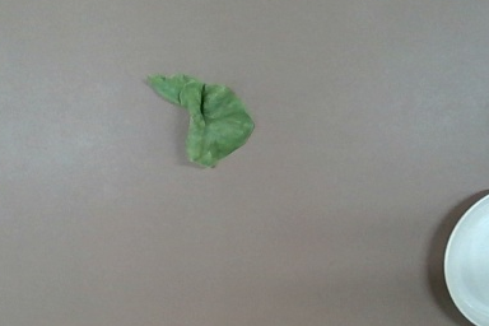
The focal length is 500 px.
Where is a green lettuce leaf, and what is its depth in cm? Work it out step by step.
Pixel: (220, 126)
Endpoints: (186, 75), (228, 154)
Size in pixels = sqrt((228 - 186)**2 + (154 - 75)**2) = 89 px
True size ~ 11.2 cm
Distance = focal length * true size / size in pixels = 500 * 11.2 / 89 = 62.9 cm
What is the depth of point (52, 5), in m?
0.62
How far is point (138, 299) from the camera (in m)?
0.67
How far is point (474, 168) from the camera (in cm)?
63.7
